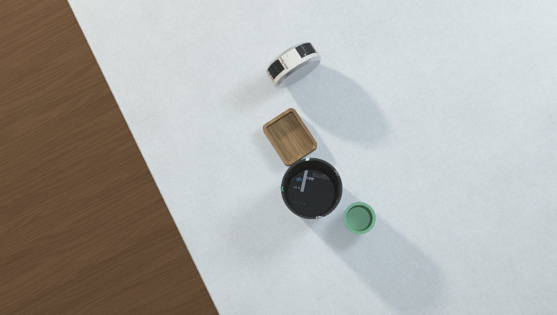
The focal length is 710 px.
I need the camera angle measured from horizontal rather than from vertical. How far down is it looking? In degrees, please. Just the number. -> 83
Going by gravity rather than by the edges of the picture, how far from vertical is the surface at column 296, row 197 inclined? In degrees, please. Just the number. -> 90
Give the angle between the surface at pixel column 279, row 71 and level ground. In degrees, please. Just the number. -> 41
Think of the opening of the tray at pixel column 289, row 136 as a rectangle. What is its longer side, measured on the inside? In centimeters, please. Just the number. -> 6.6
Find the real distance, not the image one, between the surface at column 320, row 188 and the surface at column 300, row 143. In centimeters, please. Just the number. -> 7.9
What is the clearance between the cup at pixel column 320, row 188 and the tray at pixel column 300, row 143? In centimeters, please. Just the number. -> 1.3
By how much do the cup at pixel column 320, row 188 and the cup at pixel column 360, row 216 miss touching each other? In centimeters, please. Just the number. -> 1.7
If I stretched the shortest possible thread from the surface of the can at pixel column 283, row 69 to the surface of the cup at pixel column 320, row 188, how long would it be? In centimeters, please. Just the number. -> 12.6
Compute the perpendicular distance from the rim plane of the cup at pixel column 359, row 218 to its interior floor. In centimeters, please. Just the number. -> 2.8
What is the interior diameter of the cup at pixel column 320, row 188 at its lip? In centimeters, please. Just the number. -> 8.3
